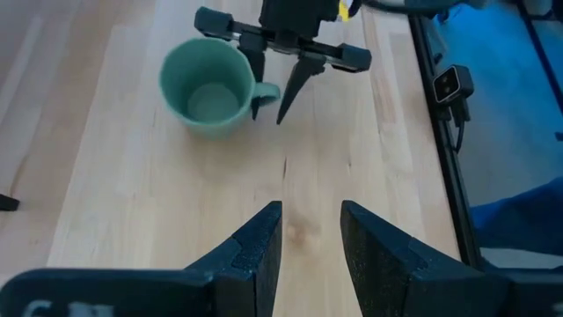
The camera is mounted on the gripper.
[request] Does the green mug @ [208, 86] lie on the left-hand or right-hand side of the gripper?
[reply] Left.
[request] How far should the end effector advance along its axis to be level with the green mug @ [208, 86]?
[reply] Approx. 27.8 cm.
